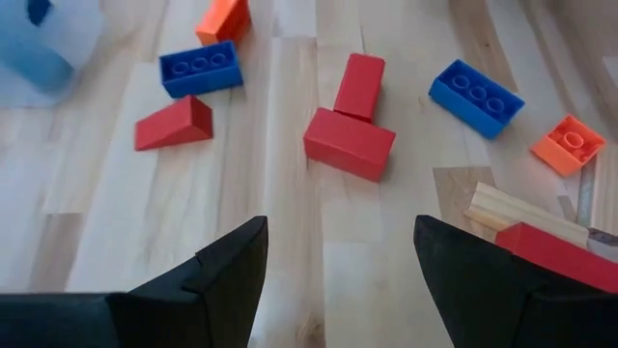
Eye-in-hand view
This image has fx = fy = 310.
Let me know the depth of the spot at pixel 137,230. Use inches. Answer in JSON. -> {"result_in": 8.9}
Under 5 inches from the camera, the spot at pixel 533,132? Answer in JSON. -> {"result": false}
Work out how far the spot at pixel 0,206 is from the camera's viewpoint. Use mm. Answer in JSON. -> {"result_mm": 234}
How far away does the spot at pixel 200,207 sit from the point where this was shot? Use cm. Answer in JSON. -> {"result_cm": 23.3}
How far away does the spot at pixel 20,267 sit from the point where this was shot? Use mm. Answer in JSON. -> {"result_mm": 215}
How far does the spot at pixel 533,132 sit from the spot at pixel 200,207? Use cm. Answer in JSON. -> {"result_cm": 27.4}
